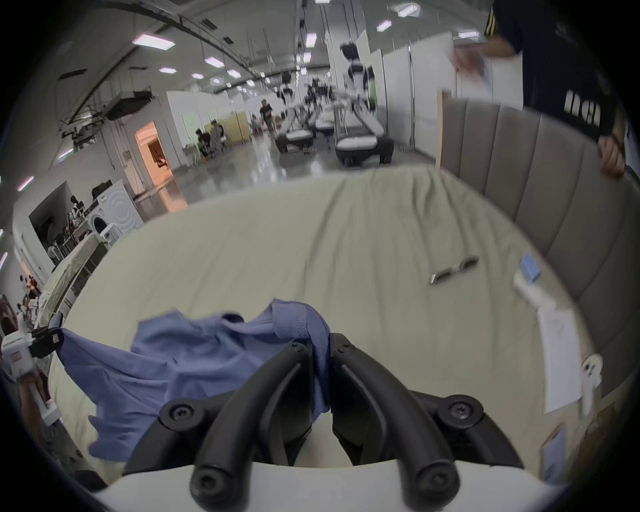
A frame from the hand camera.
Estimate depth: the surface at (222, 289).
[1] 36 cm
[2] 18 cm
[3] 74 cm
1
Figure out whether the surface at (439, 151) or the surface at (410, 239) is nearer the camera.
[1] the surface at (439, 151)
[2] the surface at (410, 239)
2
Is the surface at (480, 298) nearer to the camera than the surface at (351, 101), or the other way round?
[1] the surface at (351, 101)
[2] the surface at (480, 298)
2
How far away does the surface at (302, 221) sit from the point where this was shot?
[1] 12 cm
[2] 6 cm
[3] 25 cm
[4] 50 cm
4
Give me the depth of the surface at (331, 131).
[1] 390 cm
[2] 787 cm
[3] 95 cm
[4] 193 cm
1
